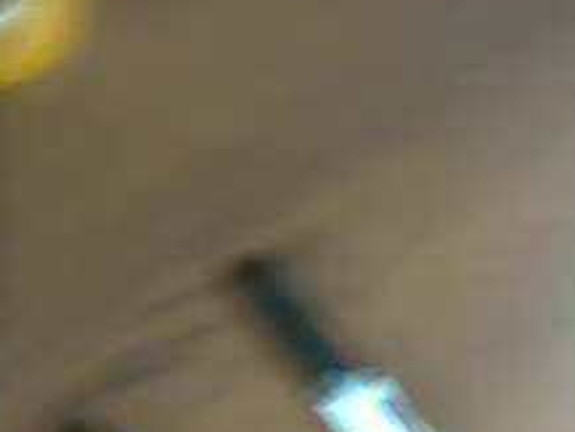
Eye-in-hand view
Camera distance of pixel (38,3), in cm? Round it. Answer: around 23 cm
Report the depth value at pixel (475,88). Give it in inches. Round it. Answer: around 9 in
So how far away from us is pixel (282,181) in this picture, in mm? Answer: around 241 mm
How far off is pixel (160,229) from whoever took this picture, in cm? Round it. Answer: around 24 cm
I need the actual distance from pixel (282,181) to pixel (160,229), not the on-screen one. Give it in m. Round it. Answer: around 0.04 m
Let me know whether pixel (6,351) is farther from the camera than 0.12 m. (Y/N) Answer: Y
